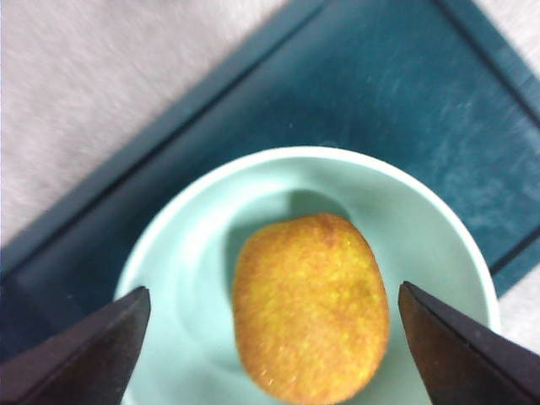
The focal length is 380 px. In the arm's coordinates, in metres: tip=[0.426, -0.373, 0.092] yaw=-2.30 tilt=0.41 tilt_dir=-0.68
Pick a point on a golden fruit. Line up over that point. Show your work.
Golden fruit: pixel (310, 307)
Spot straight below the gripper: (279, 290)
Gap right in the image ≈ 0.010 m
Gap up in the image ≈ -0.006 m
Image right, in the arm's axes = (cos(yaw), sin(yaw)) = (cos(-2.30), sin(-2.30)) = (-0.666, -0.746)
Image up, in the arm's axes = (-sin(yaw), cos(yaw)) = (0.746, -0.666)
Move = gap right * image right + gap up * image up = 0.010 * (-0.666, -0.746) + (-0.006) * (0.746, -0.666) = (-0.011, -0.003) m
Goal = tip + move = (0.426, -0.373) + (-0.011, -0.003) = (0.415, -0.376) m
Length of the move = sqrt((-0.011)^2 + (-0.003)^2) = 0.011 m
Already lined up (within 0.02 m)? 0.011 < 0.02, so yes
